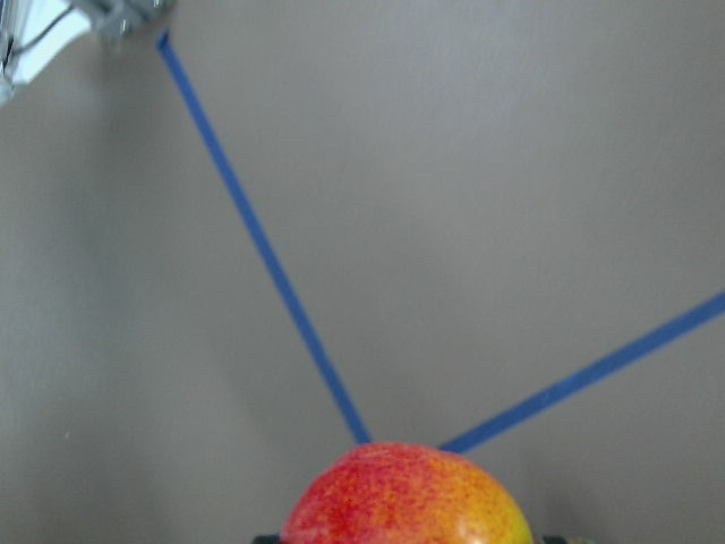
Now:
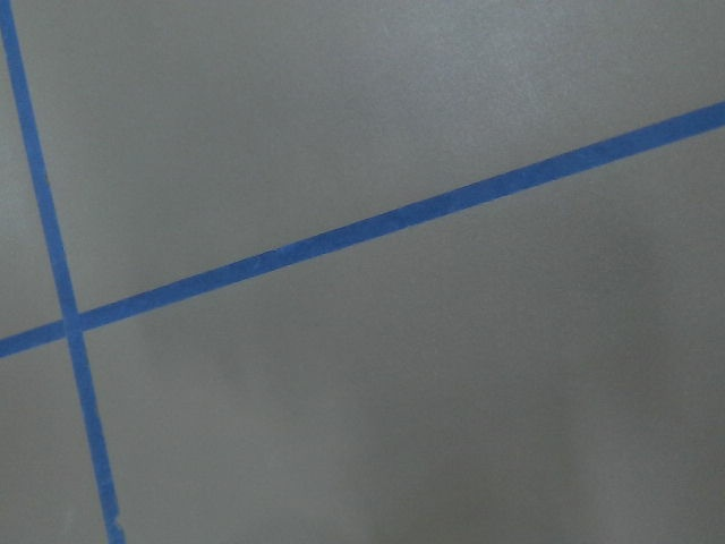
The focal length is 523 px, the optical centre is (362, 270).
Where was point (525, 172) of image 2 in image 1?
out of view
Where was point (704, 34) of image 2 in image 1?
out of view
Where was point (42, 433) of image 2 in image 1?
out of view
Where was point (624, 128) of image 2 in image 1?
out of view
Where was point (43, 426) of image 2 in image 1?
out of view
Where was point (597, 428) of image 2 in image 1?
out of view
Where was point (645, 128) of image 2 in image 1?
out of view
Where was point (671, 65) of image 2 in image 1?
out of view
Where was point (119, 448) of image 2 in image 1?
out of view
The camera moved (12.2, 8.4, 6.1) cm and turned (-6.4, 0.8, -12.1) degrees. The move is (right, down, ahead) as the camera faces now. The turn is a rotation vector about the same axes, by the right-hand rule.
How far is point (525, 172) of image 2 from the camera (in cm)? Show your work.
Same point in image 1: out of view, so can't triangulate
Depth by eye: about 23.3 cm
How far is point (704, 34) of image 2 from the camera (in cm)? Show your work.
Same point in image 1: out of view, so can't triangulate
Depth by eye: about 22.0 cm
